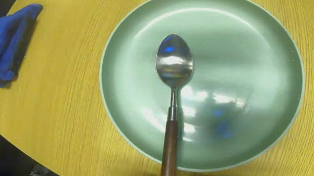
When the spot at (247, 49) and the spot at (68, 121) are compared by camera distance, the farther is the spot at (68, 121).
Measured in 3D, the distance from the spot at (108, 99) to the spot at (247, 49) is 6.2 inches.
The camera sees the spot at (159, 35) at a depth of 8.0 inches.
